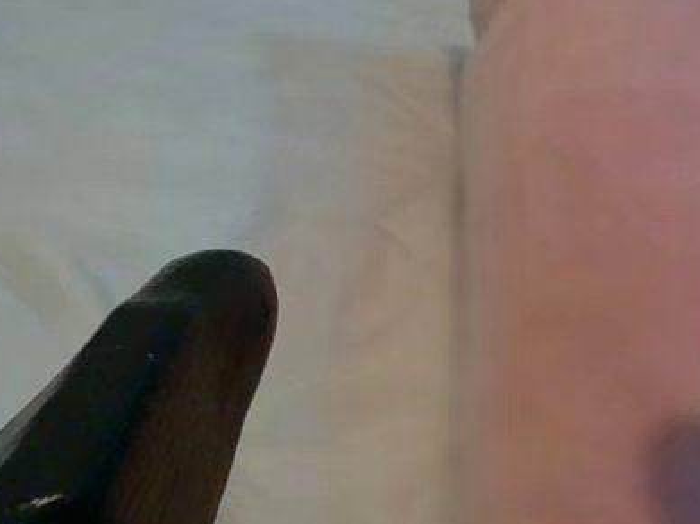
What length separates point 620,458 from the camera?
0.139 m

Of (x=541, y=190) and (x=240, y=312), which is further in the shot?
(x=541, y=190)

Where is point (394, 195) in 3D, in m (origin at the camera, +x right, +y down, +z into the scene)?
(0.022, -0.032, 0.351)

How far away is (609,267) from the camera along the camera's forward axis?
0.578 feet

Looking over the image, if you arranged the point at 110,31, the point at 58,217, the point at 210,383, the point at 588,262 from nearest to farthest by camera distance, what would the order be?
the point at 210,383 → the point at 588,262 → the point at 58,217 → the point at 110,31

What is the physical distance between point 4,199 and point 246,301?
279 millimetres

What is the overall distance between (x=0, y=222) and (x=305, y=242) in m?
0.128

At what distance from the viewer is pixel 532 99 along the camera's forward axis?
23.9 cm

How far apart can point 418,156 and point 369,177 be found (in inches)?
1.25

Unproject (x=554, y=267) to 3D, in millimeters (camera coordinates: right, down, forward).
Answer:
(55, 2, 190)

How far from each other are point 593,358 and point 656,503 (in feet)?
0.126

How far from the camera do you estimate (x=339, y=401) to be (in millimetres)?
273

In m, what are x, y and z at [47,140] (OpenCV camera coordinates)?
(-0.145, -0.059, 0.366)

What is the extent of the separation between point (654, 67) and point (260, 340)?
179 millimetres

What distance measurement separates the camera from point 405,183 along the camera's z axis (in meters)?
0.358

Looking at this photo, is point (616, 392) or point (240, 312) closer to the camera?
point (240, 312)

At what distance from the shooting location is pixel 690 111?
20.3 centimetres

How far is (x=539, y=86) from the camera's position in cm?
23.9

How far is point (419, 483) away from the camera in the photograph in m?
0.256

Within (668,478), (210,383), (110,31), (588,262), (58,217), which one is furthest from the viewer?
(110,31)

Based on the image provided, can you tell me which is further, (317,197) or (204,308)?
(317,197)

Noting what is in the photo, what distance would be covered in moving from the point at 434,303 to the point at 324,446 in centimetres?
8.1

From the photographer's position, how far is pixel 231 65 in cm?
42.8
